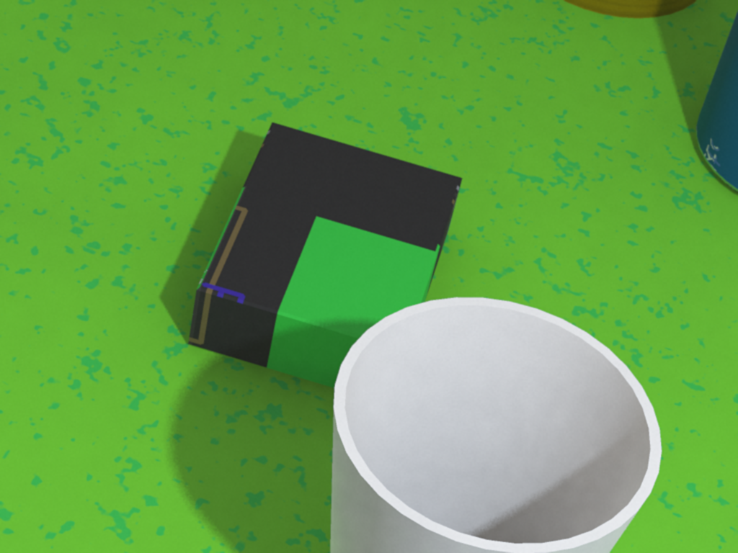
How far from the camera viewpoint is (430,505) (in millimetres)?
629

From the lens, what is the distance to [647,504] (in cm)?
67.0

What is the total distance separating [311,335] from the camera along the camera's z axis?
26.29 inches

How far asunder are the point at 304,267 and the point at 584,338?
13.1 centimetres

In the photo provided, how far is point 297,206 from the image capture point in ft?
2.299

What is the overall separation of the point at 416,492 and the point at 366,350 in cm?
7.5

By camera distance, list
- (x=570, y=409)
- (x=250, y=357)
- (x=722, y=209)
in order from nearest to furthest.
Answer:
(x=570, y=409)
(x=250, y=357)
(x=722, y=209)

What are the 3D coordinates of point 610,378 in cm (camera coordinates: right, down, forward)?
(6.8, 2.8, 57.7)

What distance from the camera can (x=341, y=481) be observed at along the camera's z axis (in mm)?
551

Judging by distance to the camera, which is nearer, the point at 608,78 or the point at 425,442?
the point at 425,442

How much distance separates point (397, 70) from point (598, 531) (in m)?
0.313

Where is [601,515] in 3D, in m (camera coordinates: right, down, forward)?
(0.065, 0.067, 0.581)

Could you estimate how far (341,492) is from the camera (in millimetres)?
553

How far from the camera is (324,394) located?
68.0cm

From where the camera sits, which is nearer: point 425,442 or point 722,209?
point 425,442

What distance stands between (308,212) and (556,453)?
143mm

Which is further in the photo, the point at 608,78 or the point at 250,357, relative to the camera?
the point at 608,78

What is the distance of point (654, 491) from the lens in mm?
674

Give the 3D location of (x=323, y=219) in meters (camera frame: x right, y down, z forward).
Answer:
(-0.015, -0.019, 0.698)

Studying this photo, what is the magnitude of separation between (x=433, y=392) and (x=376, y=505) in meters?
0.073

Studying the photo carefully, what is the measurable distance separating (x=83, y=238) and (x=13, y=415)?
0.275 ft

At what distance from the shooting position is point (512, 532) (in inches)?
24.60

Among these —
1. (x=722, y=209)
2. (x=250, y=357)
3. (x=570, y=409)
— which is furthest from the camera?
(x=722, y=209)
